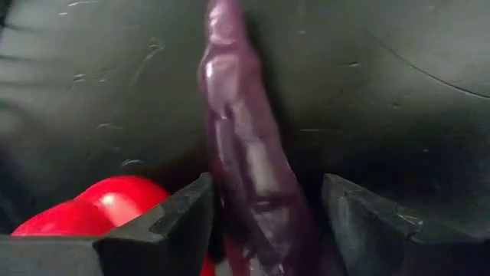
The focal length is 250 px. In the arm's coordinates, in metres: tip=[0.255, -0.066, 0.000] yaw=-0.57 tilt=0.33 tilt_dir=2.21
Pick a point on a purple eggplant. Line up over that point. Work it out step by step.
Purple eggplant: pixel (249, 153)
Going straight down, the gripper lands at: (270, 183)
Offset right in the image ≈ -0.004 m
Offset up in the image ≈ 0.018 m
Image right, in the arm's axes = (cos(yaw), sin(yaw)) = (cos(-0.57), sin(-0.57)) = (0.842, -0.540)
Image up, in the arm's axes = (-sin(yaw), cos(yaw)) = (0.540, 0.842)
Move = offset right · image right + offset up · image up = -0.004 · (0.842, -0.540) + 0.018 · (0.540, 0.842) = (0.006, 0.017) m
New position = tip + move = (0.255, -0.066) + (0.006, 0.017) = (0.261, -0.049) m
Length of the move = √(0.006² + 0.017²) = 0.018 m
Lined up already (within 0.02 m)? 0.018 < 0.02, so yes
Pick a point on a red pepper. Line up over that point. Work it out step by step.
Red pepper: pixel (99, 203)
Going straight down, the gripper lands at: (270, 183)
Offset right in the image ≈ -0.064 m
Offset up in the image ≈ -0.004 m
Image right, in the arm's axes = (cos(yaw), sin(yaw)) = (cos(-0.57), sin(-0.57)) = (0.842, -0.540)
Image up, in the arm's axes = (-sin(yaw), cos(yaw)) = (0.540, 0.842)
Move = offset right · image right + offset up · image up = -0.064 · (0.842, -0.540) + (-0.004) · (0.540, 0.842) = (-0.056, 0.031) m
New position = tip + move = (0.255, -0.066) + (-0.056, 0.031) = (0.199, -0.035) m
Length of the move = √((-0.056)² + 0.031²) = 0.064 m
Lined up already (within 0.02 m)? 0.064 ≥ 0.02, so no
